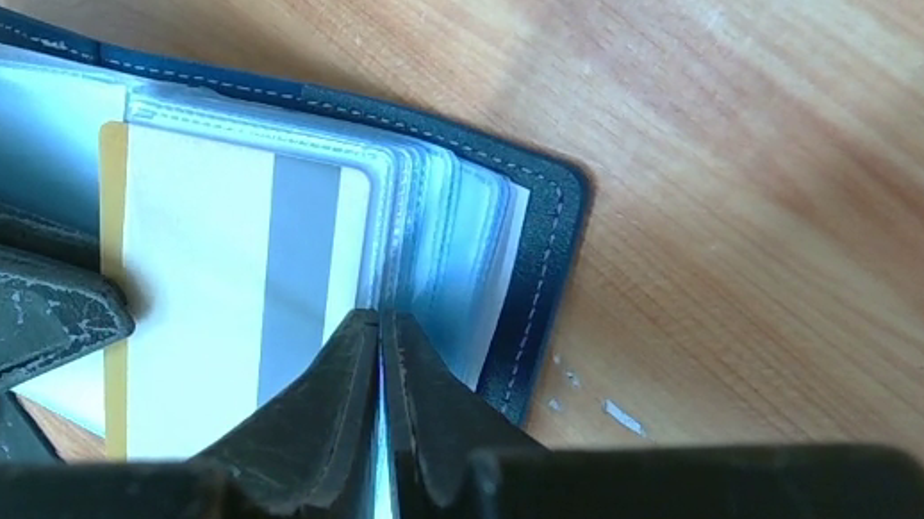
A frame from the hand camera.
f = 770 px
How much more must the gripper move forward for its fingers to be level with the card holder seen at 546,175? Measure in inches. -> 0.3
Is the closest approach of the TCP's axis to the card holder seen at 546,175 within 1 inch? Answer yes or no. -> no
